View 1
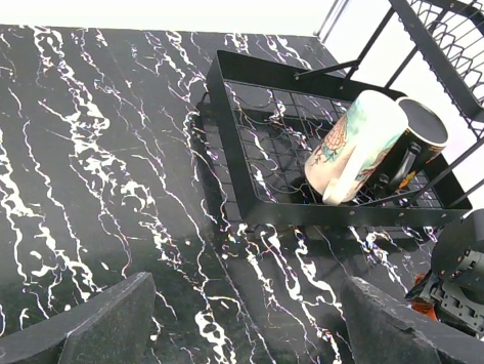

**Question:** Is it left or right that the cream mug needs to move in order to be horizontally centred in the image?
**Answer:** Left.

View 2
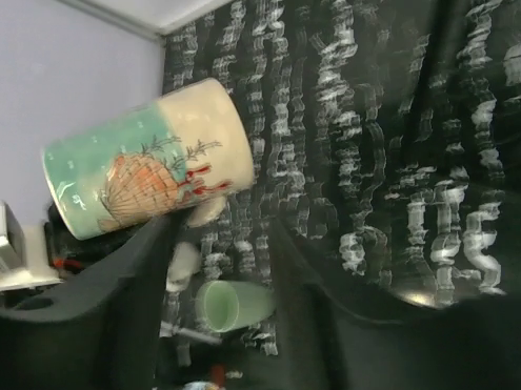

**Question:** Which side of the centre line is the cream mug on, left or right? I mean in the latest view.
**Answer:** Left.

